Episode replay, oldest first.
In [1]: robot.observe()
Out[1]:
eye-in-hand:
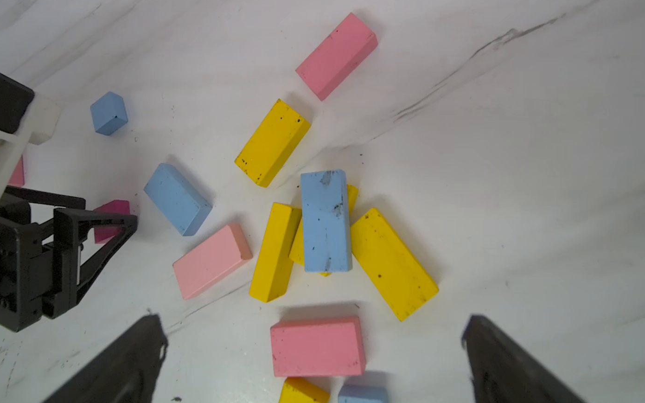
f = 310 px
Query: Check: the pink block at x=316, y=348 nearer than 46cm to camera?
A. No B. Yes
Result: B. Yes
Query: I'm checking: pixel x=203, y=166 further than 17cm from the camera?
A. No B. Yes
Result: B. Yes
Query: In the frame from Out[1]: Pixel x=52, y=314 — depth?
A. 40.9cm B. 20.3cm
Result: B. 20.3cm
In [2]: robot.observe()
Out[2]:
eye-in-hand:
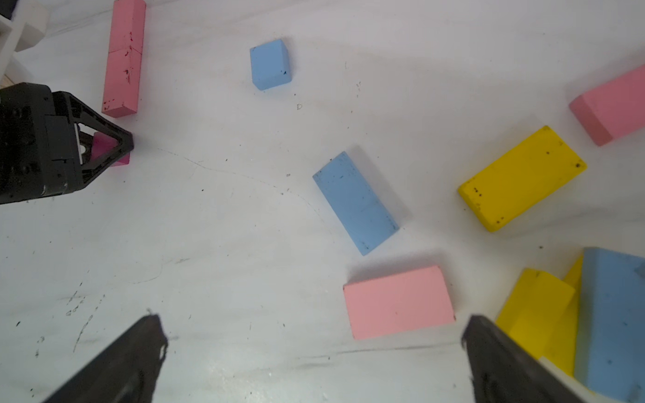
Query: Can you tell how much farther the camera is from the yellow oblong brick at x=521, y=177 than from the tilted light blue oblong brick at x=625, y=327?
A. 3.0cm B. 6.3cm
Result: A. 3.0cm
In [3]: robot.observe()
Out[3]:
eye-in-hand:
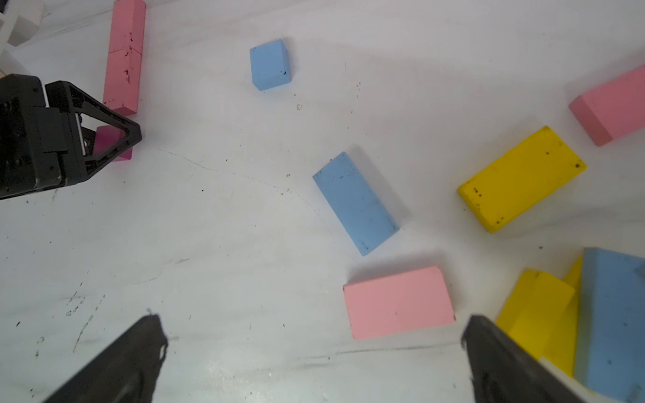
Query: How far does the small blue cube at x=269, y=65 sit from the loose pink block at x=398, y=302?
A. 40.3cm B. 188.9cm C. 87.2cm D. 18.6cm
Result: D. 18.6cm
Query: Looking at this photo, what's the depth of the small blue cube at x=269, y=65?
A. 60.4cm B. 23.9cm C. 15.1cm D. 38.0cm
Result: B. 23.9cm
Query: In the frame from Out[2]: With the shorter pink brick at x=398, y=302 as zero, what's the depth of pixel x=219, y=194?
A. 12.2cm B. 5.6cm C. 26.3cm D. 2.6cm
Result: B. 5.6cm
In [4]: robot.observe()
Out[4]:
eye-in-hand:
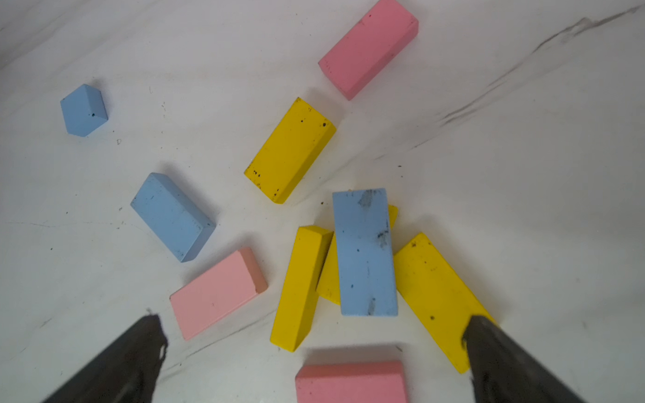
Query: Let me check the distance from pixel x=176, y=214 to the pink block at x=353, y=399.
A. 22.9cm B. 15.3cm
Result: B. 15.3cm
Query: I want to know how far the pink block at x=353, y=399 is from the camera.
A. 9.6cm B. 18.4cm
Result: B. 18.4cm
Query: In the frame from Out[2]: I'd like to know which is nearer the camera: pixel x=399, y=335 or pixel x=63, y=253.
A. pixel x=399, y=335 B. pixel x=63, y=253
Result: A. pixel x=399, y=335
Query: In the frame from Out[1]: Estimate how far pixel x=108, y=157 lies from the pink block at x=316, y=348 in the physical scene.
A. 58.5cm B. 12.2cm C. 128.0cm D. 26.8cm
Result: D. 26.8cm
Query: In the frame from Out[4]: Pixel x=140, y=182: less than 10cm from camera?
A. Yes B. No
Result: B. No
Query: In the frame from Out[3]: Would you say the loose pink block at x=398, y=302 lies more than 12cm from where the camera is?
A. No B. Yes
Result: B. Yes
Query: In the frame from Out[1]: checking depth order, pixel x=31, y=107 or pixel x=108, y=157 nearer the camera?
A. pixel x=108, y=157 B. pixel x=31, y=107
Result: B. pixel x=31, y=107
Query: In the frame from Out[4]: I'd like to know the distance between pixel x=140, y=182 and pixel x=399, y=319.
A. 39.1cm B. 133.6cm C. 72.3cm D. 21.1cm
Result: D. 21.1cm
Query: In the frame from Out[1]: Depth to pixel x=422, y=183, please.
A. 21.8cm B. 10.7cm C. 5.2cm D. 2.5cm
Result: A. 21.8cm
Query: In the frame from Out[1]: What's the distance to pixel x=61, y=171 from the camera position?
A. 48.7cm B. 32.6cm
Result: B. 32.6cm
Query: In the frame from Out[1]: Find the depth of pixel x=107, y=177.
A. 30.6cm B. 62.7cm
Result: A. 30.6cm
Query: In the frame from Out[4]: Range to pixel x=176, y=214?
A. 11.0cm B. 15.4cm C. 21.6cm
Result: C. 21.6cm
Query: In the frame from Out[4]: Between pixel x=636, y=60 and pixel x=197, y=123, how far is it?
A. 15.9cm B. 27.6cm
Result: B. 27.6cm
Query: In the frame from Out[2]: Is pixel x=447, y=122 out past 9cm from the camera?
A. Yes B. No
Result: A. Yes
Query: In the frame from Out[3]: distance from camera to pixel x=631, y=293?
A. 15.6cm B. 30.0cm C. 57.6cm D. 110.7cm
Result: A. 15.6cm
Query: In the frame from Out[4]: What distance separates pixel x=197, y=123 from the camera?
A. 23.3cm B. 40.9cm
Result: A. 23.3cm
